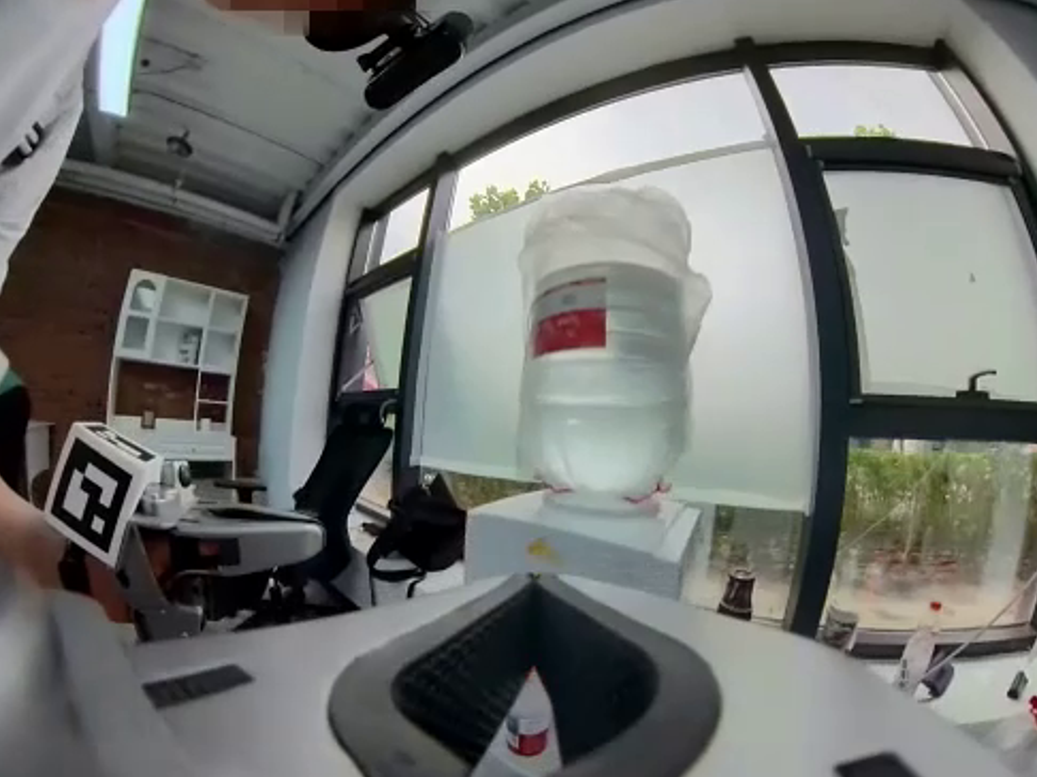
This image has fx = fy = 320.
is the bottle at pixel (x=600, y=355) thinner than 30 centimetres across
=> yep
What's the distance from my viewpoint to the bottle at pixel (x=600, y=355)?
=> about 389 millimetres
